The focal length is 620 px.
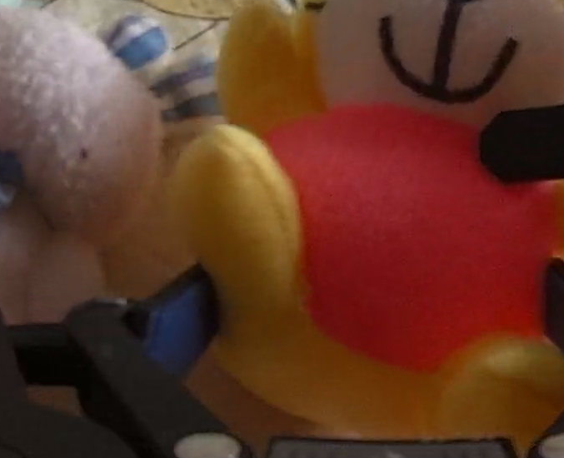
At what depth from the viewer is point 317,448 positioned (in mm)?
67

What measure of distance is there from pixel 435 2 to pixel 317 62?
0.033 metres

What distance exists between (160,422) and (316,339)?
6.3cm

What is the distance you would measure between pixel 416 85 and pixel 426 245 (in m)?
0.038

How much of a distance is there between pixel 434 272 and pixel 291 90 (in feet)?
0.191

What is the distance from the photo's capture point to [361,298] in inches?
5.07

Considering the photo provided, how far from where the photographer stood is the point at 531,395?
0.112 m

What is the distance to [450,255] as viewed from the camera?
5.04 inches

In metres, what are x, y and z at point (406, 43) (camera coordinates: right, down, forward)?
(0.028, -0.043, 0.136)

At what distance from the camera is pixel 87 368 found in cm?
9.1

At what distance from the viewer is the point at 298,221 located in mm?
129

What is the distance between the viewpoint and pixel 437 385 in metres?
0.128

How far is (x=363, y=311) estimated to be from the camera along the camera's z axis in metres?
0.129

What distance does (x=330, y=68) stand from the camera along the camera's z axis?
14.7cm

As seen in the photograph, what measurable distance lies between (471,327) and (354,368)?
2.7 centimetres

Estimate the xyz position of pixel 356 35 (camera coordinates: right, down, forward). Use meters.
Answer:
(0.017, -0.046, 0.142)

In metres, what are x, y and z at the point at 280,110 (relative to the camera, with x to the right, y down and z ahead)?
(-0.001, -0.029, 0.154)
